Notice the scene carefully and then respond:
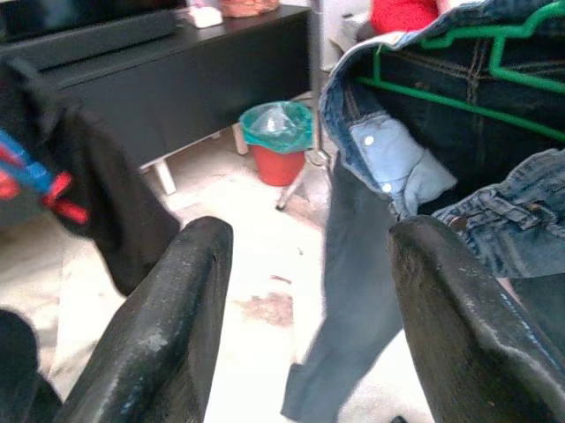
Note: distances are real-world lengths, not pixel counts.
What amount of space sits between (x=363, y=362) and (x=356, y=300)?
0.115 m

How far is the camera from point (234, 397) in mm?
792

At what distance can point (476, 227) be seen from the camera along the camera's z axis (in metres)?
0.261

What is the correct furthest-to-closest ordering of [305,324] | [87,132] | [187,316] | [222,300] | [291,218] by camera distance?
[291,218]
[305,324]
[87,132]
[222,300]
[187,316]

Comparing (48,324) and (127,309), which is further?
(48,324)

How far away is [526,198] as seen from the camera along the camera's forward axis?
0.231 metres

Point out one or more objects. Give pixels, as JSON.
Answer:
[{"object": "green hanger", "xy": [458, 103]}]

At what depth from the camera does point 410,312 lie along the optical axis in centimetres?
8.6

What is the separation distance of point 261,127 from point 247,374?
81.4cm

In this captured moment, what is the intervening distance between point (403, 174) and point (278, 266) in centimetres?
76.4

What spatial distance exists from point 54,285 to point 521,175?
117.6cm

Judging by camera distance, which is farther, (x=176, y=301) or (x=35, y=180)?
(x=35, y=180)

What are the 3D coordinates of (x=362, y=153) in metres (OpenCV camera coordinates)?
(0.072, -0.050, 0.318)

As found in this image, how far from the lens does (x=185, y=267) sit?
69 mm

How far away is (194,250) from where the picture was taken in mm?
74

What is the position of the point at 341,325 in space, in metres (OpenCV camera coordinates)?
(0.078, 0.152, 0.466)

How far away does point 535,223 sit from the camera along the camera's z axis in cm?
23.2

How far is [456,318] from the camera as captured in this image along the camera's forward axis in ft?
0.207
